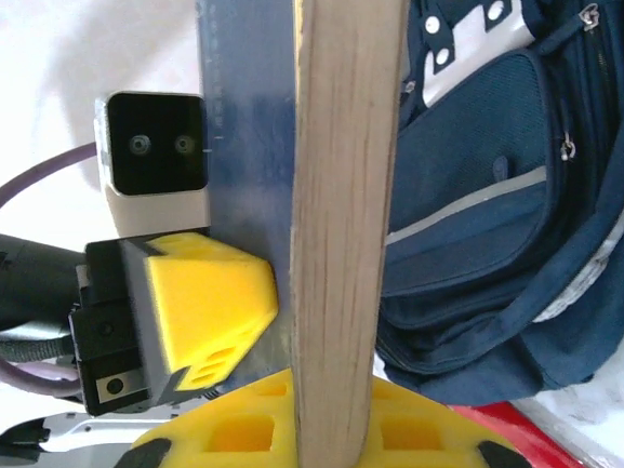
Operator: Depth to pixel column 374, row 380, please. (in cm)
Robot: About 8.5 cm.
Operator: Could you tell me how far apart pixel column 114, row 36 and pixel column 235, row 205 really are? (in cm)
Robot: Roughly 59.9 cm.
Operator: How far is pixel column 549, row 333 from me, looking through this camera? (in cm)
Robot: 26.6 cm.
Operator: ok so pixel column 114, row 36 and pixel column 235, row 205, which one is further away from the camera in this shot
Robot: That would be pixel column 114, row 36.
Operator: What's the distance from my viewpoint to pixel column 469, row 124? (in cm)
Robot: It's roughly 33.9 cm from the lens.
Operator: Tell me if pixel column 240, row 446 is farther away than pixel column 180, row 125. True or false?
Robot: False.
